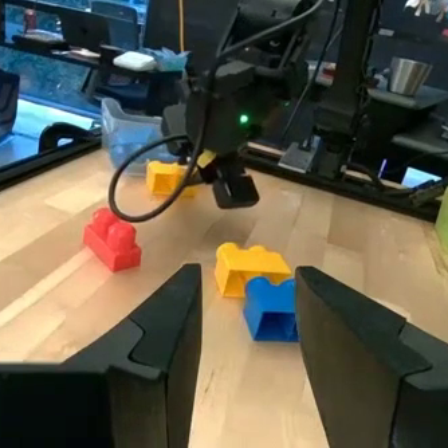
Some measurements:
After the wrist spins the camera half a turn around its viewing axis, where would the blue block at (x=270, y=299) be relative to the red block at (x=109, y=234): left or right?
left
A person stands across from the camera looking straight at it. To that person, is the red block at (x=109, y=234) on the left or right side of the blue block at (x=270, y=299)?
right
